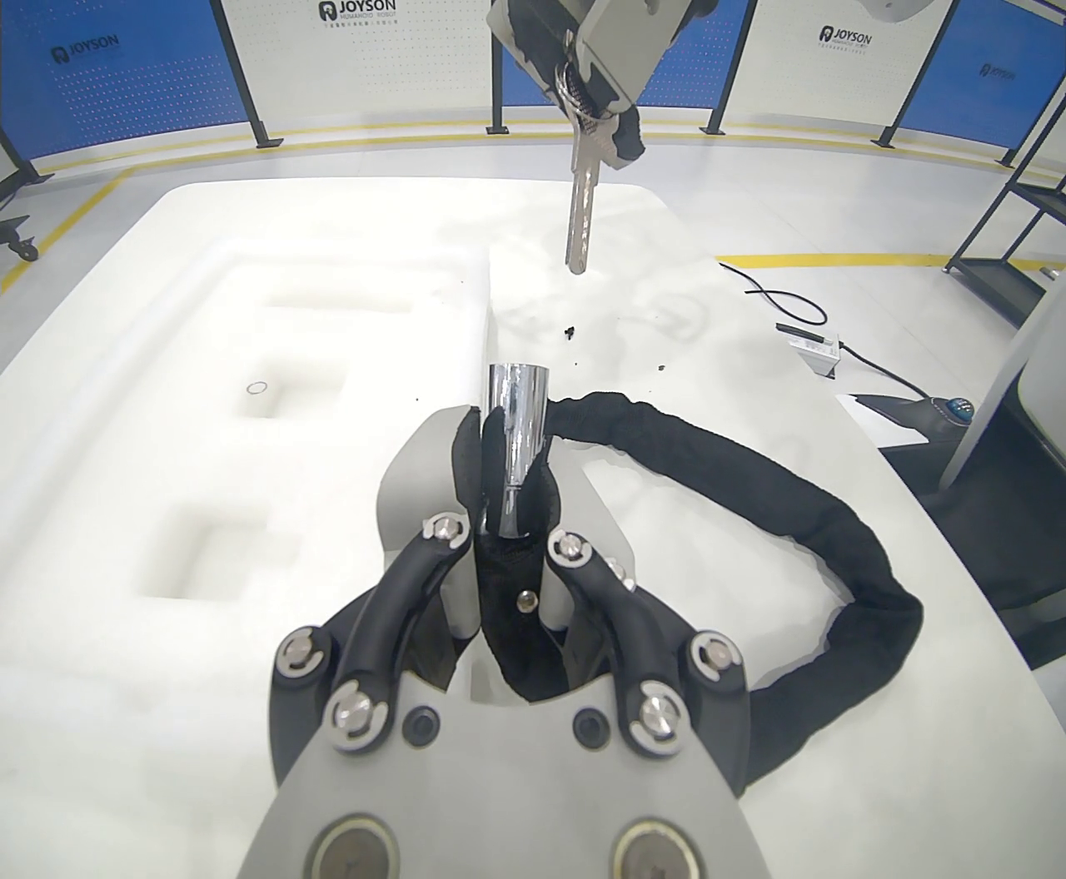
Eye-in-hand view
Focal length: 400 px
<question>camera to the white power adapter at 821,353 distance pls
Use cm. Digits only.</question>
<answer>116.4</answer>
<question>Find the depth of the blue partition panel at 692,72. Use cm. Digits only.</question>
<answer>250.0</answer>
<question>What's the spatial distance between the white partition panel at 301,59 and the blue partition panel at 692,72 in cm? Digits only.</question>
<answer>248.0</answer>
